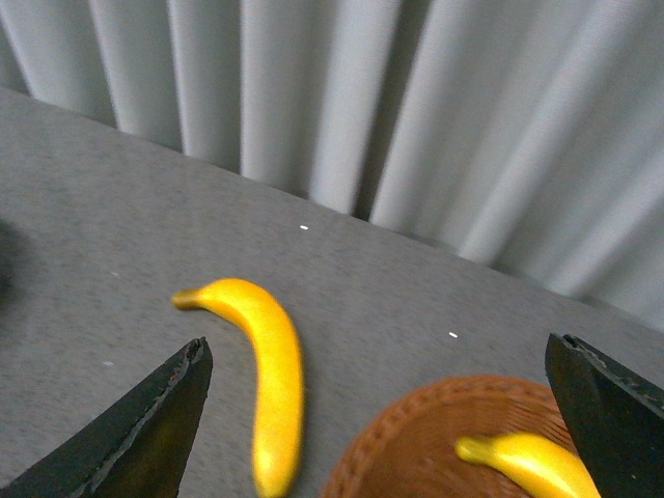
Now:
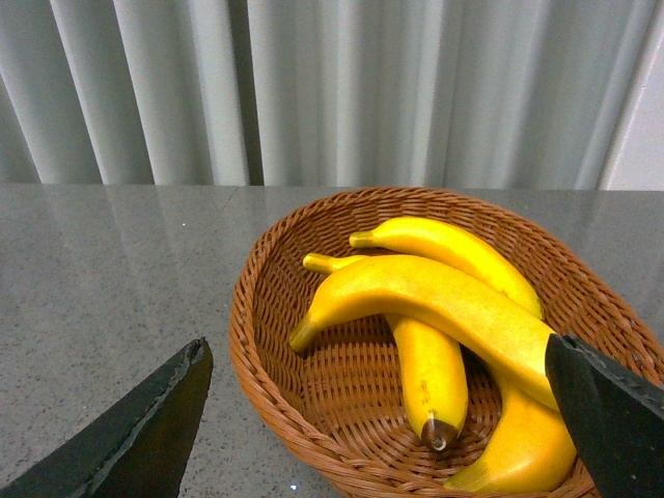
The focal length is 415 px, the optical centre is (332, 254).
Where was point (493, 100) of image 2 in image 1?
out of view
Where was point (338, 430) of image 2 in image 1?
out of view
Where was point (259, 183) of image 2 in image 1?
[364, 217]
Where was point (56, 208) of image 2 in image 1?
[120, 188]
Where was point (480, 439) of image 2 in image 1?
out of view
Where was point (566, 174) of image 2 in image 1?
out of view
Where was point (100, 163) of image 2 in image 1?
[184, 131]
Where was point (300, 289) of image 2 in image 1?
out of view
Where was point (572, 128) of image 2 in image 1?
out of view
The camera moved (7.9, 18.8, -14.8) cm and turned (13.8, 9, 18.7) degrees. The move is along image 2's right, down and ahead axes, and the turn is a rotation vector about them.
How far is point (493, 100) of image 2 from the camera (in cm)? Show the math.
In image 1: out of view, so can't triangulate
Estimated depth ≈ 60.6 cm
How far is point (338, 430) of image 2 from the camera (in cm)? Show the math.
In image 1: out of view, so can't triangulate
Estimated depth ≈ 25.3 cm
